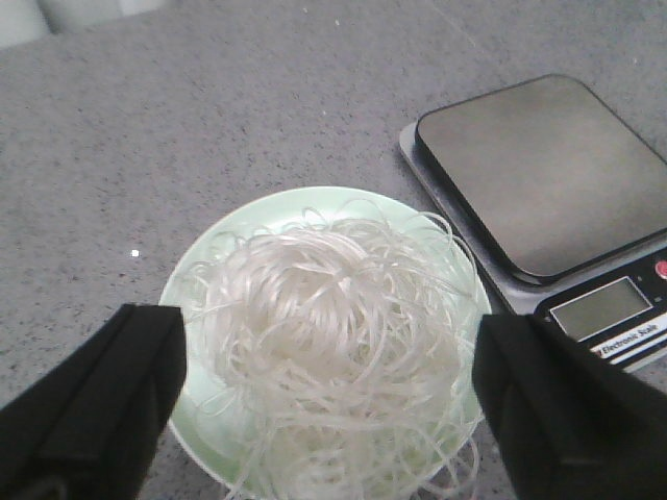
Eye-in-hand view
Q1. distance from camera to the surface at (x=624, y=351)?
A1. 11 inches

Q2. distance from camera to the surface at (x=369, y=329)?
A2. 9 inches

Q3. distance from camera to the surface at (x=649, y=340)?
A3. 11 inches

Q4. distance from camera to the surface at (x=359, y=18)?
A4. 18 inches

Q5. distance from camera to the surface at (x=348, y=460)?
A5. 8 inches

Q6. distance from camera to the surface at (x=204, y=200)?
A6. 14 inches

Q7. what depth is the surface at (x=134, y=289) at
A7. 12 inches

